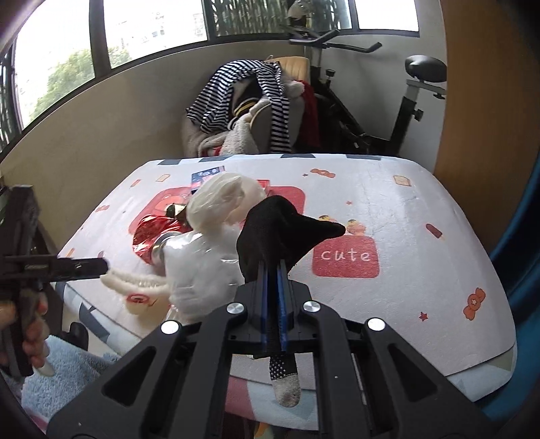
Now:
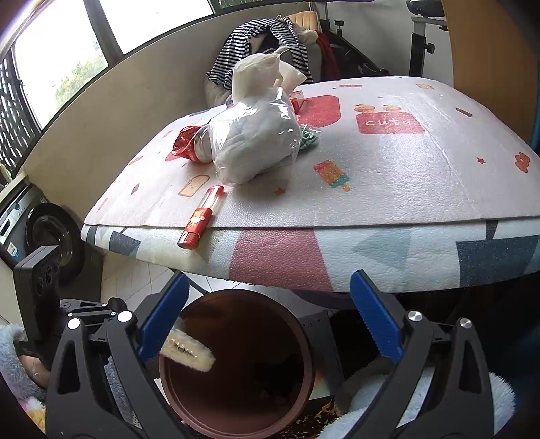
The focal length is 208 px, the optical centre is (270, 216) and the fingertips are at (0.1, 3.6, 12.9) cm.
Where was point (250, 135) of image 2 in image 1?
[200, 293]
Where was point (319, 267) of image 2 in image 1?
[247, 407]
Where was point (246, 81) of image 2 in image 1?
[201, 218]
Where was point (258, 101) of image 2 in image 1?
[210, 247]
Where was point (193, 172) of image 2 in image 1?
[151, 270]
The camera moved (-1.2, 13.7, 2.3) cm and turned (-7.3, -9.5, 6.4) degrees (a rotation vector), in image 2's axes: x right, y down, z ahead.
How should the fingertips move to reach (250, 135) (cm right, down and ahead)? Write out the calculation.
In image 1: (200, 293)
Lens distortion: too large to triangulate
Estimated depth ≈ 18.9 cm
Right of the camera ≈ -1.9 cm
Down from the camera ≈ -7.8 cm
From the fingertips = (right, down, depth) - fingertips = (-1.9, -7.8, 18.9) - (0.1, 3.6, 12.9) = (-2.0, -11.4, 6.0) cm
Between the fingers? no
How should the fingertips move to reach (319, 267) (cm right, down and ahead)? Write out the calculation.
In image 1: (247, 407)
Lens distortion: too large to triangulate
Estimated depth ≈ 14.3 cm
Right of the camera ≈ 3.5 cm
Down from the camera ≈ 3.7 cm
From the fingertips = (right, down, depth) - fingertips = (3.5, 3.7, 14.3) - (0.1, 3.6, 12.9) = (3.4, 0.1, 1.4) cm
Between the fingers? maybe
